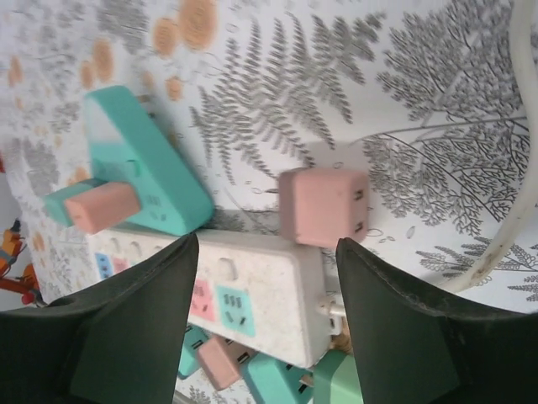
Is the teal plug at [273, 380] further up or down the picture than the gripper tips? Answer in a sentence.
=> In the picture, the teal plug at [273, 380] appears further down.
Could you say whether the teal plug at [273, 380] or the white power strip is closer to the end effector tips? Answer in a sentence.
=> I'd say the white power strip.
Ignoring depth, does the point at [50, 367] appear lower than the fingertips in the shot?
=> Yes.
